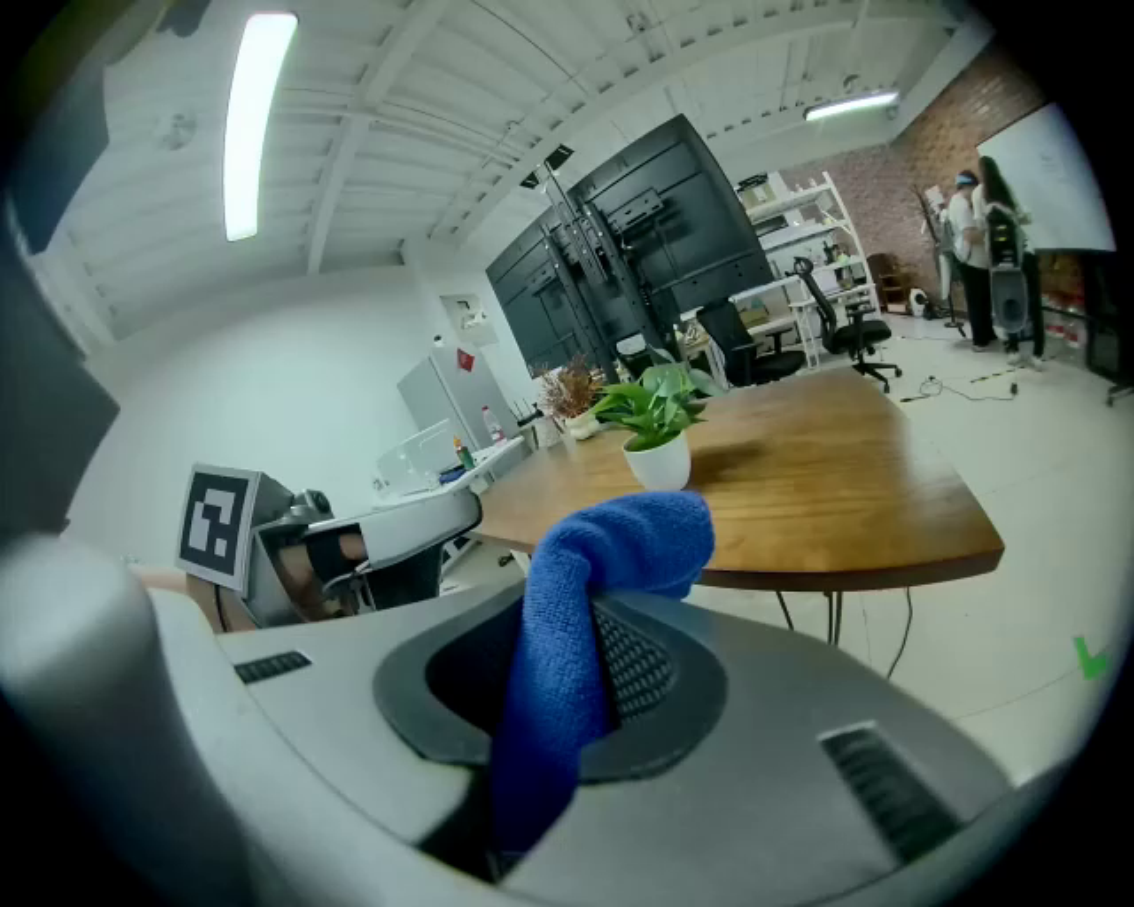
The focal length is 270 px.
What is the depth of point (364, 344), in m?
1.79
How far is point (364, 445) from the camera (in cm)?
172.0
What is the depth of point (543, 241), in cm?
103.8
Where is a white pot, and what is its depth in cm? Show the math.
Location: (663, 468)
Edges: (633, 471), (690, 459)
Size in pixels = √((690 − 633)² + (471 − 459)²) = 58 px
Real size ≈ 8.4 cm
Depth = focal length × real size / size in pixels = 270 × 8.4 / 58 = 39.1 cm
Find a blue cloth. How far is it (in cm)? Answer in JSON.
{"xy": [647, 542], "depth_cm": 10.3}
